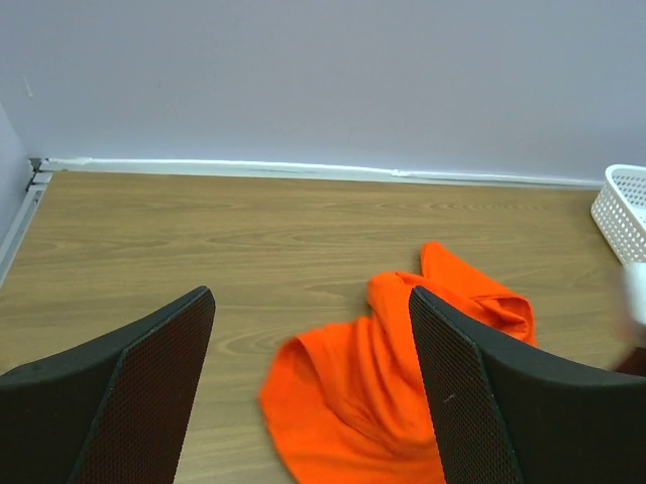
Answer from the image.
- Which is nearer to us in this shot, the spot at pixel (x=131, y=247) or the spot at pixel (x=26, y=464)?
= spot at pixel (x=26, y=464)
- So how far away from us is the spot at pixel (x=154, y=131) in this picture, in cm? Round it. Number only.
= 62
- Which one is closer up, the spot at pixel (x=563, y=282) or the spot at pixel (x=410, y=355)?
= spot at pixel (x=410, y=355)
